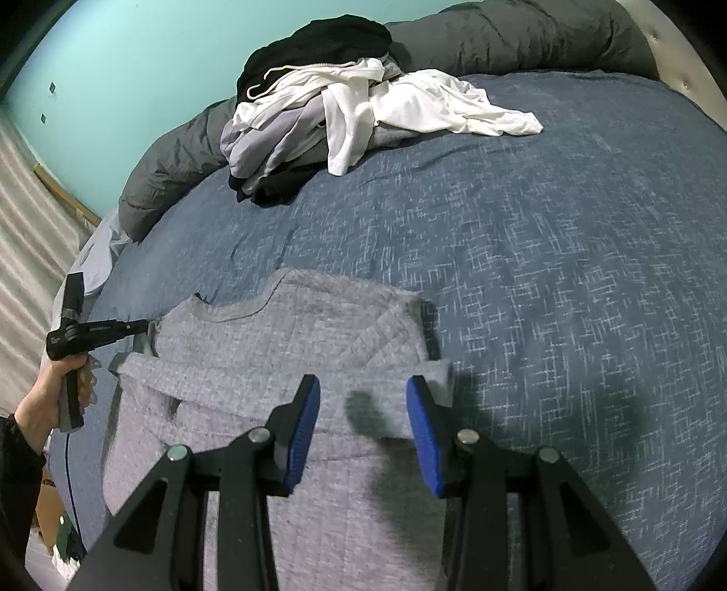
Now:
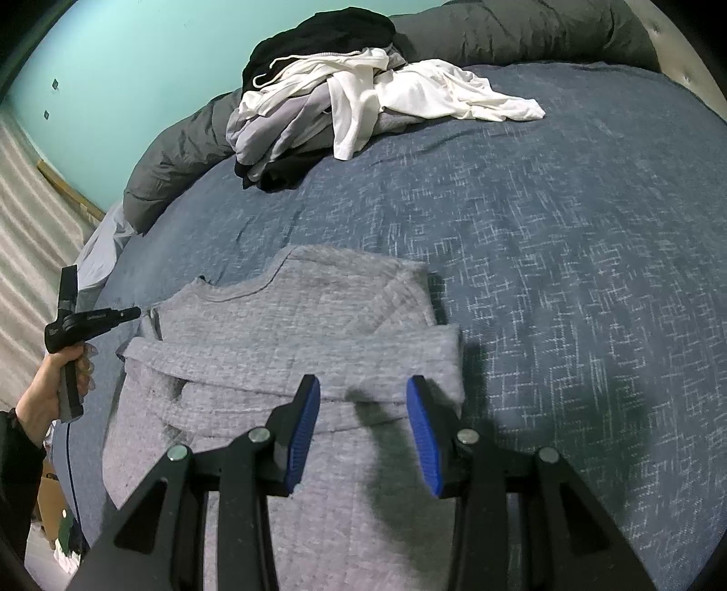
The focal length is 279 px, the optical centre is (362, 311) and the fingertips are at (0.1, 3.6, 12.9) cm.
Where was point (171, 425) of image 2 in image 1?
[167, 443]
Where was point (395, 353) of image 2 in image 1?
[386, 389]
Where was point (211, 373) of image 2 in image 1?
[206, 396]
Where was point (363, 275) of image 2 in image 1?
[356, 304]
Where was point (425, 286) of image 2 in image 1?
[418, 318]
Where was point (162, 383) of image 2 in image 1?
[158, 401]
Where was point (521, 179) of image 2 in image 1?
[518, 200]
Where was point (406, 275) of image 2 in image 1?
[399, 308]
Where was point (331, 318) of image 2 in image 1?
[326, 346]
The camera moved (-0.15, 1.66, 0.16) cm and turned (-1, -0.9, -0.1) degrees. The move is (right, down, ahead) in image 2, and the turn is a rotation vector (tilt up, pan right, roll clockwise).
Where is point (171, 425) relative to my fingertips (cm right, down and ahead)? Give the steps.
Same point in image 1: (167, 443)
Lens distortion: too large to triangulate
Depth by eye: about 19.3 cm
Right of the camera: about -17.3 cm
Down from the camera: about 10.3 cm
From the fingertips = (right, down, depth) - fingertips = (-17.3, 10.3, 19.3) - (0.1, 3.6, 12.9) = (-17.4, 6.7, 6.4) cm
Between the fingers? no
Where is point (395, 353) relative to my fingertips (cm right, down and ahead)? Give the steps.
Same point in image 1: (386, 389)
Lens distortion: small
With the camera's turn undone = (386, 389) rotated by (1, 0.9, 0.1) degrees = (390, 384)
Disparity in y = 384 - 353 = 31 px
Pixels from centre = 384 - 311 = 73 px
Depth = (focal length * move down - pixels from centre * move ahead) / disparity = (279 * 1.66 - 73 * 0.16) / 31 = (463.14 - 11.68) / 31 = 451.46 / 31 = 14.6 cm
Right of the camera = (x - centre x) * depth / focal length = (395 - 362) * 14.6 / 279 = 1.7 cm
Down from the camera = (y - centre y) * depth / focal length = (353 - 311) * 14.6 / 279 = 2.2 cm
From the fingertips = (right, down, depth) - fingertips = (1.7, 2.2, 14.6) - (0.1, 3.6, 12.9) = (1.6, -1.4, 1.7) cm
Between the fingers? no
